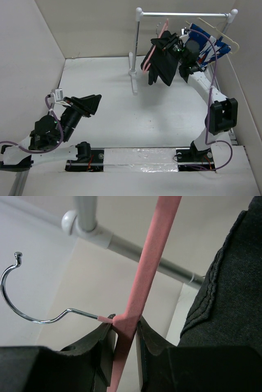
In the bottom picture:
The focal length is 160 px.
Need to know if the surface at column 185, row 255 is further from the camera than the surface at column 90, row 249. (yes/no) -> no
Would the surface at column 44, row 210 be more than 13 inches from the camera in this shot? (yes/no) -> yes
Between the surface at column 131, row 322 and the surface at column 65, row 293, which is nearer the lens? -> the surface at column 131, row 322
